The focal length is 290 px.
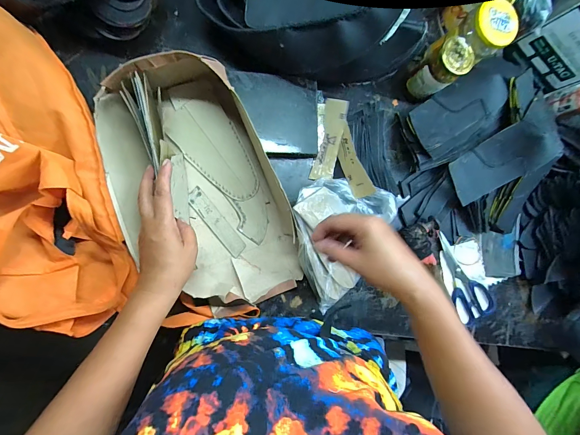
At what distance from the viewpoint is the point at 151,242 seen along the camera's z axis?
347 mm

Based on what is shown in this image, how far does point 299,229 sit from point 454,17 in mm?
483

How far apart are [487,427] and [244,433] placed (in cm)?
24.4

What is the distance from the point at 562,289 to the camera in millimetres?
573

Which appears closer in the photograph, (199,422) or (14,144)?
(199,422)

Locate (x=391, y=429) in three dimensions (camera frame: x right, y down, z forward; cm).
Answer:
(6.6, 13.7, 18.6)

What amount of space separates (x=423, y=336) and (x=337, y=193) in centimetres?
24.8

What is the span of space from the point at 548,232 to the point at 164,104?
754 millimetres

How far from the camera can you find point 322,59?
1.382ft

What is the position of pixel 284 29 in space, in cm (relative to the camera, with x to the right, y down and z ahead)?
(-0.8, -25.5, 39.1)

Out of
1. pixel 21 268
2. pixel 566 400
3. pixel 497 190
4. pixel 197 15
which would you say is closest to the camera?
pixel 21 268

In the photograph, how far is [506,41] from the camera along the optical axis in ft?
1.455

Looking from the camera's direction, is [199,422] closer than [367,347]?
Yes

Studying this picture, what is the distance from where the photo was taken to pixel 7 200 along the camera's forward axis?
13.87 inches

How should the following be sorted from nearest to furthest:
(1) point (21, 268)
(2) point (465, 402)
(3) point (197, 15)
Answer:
(2) point (465, 402) < (1) point (21, 268) < (3) point (197, 15)

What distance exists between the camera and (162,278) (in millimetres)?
338

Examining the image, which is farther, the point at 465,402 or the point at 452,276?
the point at 452,276

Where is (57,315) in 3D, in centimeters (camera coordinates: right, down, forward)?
(-29.3, 12.3, 36.3)

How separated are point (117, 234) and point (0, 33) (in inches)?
10.13

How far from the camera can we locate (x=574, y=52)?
0.504 m

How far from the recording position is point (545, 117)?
1.649 ft

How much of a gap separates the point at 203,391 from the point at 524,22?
67.6 centimetres

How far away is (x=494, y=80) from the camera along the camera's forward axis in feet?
1.591
